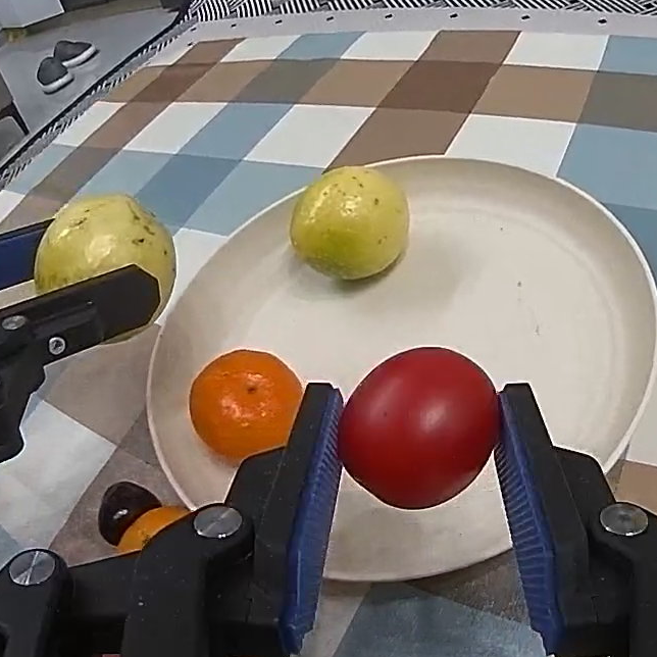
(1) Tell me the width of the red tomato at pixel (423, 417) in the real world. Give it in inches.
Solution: Around 1.2 in, I'd say.
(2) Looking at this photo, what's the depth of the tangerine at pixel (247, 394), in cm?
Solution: Looks like 20.5 cm.
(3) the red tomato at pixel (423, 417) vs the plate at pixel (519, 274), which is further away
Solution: That would be the plate.
